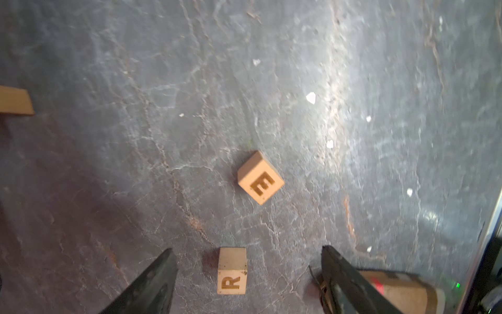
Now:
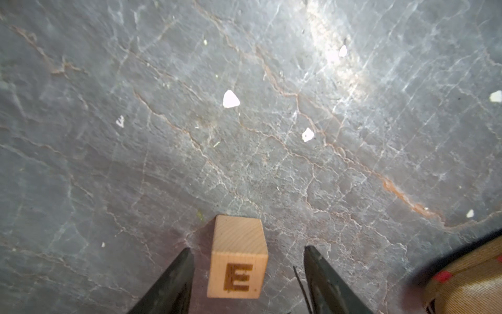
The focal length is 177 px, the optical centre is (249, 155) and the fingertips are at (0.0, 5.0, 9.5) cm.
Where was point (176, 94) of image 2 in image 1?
[291, 73]
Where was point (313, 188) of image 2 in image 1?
[312, 174]
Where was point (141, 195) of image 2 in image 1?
[230, 106]
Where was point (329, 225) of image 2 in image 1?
[305, 203]
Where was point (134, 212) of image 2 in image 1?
[217, 111]
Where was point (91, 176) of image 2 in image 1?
[215, 73]
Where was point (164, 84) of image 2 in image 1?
[290, 64]
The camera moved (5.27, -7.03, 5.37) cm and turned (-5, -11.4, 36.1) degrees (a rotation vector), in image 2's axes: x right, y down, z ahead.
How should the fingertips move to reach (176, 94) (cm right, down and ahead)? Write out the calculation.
In image 1: (291, 73)
Lens distortion: small
Corrected for the turn = (291, 73) rotated by (5, 11.4, -36.1) degrees = (263, 29)
Disparity in x = 263 - 176 = 87 px
Pixels from centre = 263 - 249 = 14 px
Depth = (focal length * move right - pixels from centre * move ahead) / disparity = (177 * 5.27 - 14 * 5.37) / 87 = (932.79 - 75.18) / 87 = 857.61 / 87 = 9.9 cm
Right of the camera: about -4.1 cm
Down from the camera: about -3.2 cm
From the fingertips = (right, down, depth) - fingertips = (-4.1, -3.2, 9.9) - (0.0, 5.0, 9.5) = (-4.1, -8.2, 0.4) cm
If I closed now, would that point be between the fingertips? no
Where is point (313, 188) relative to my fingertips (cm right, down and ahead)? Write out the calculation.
In image 1: (312, 174)
Lens distortion: small
Corrected for the turn = (312, 174) rotated by (5, 11.4, -36.1) degrees = (347, 104)
Disparity in y = 104 - 188 = -84 px
Pixels from centre = 104 - 155 = -51 px
Depth = (focal length * move down - pixels from centre * move ahead) / disparity = (177 * (-7.03) - (-51) * 5.37) / (-84) = (-1244.31 - (-273.87)) / (-84) = -970.44 / (-84) = 11.6 cm
Right of the camera: about 4.2 cm
Down from the camera: about 2.0 cm
From the fingertips = (right, down, depth) - fingertips = (4.2, 2.0, 11.6) - (0.0, 5.0, 9.5) = (4.2, -3.0, 2.1) cm
If I closed now, would that point be between the fingertips? no
